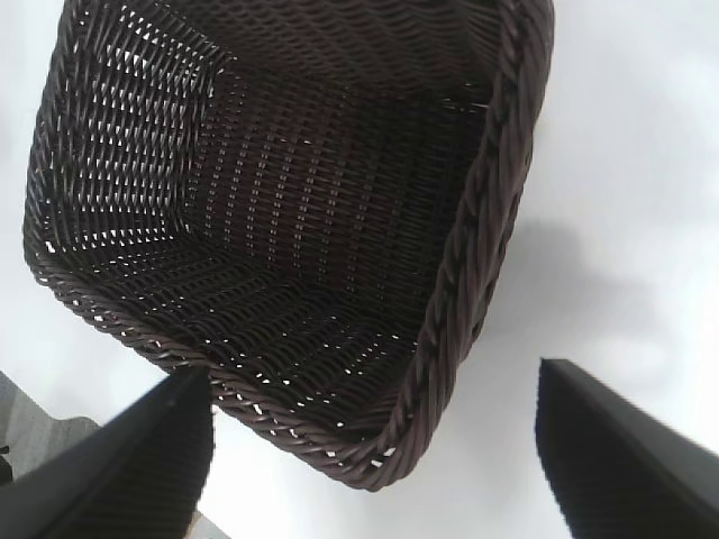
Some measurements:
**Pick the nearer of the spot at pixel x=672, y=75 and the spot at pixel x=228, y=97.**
The spot at pixel x=672, y=75, I think.

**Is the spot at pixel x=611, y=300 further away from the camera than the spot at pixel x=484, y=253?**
Yes

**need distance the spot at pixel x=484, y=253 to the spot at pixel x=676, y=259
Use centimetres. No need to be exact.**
About 11 centimetres.

